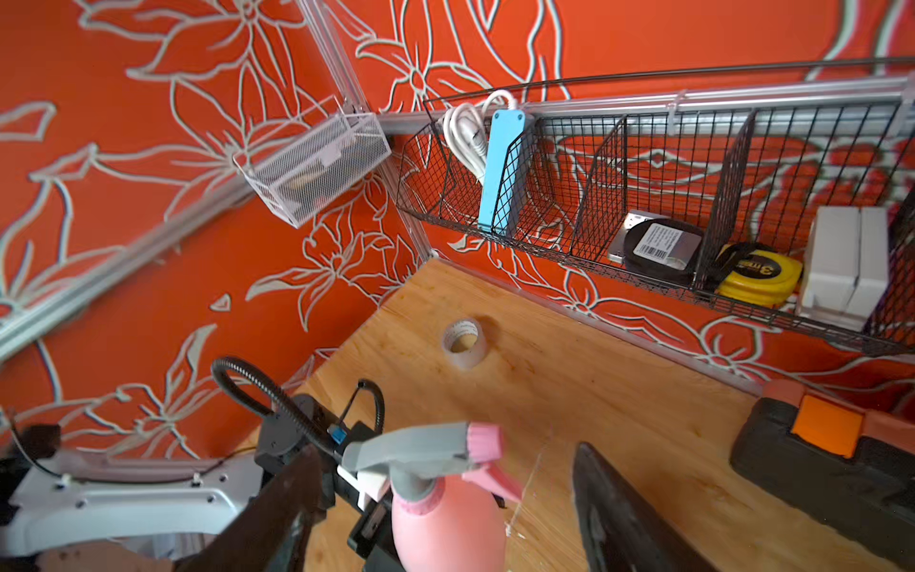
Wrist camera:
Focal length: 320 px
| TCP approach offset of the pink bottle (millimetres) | 59 |
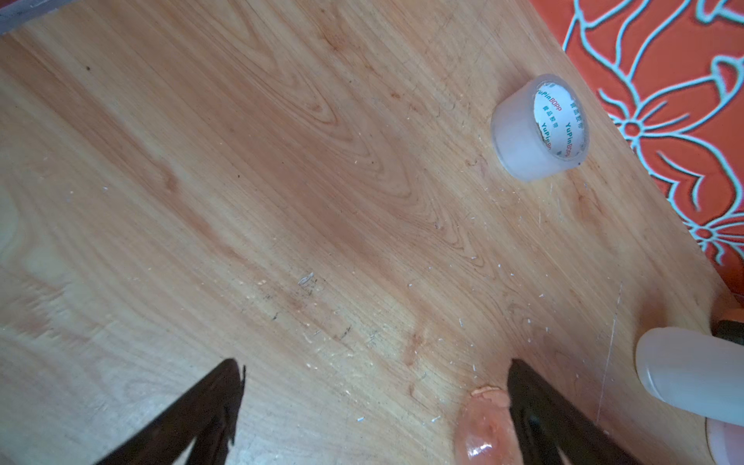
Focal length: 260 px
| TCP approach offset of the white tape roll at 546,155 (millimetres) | 190 |
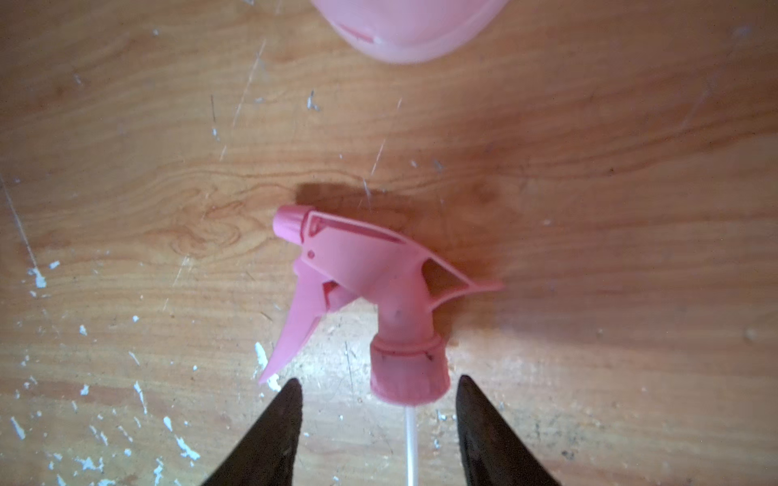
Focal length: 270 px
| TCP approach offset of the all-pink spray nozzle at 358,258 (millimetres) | 26 |
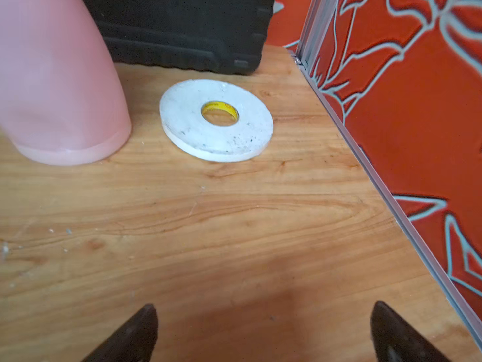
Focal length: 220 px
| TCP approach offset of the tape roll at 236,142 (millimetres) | 164 |
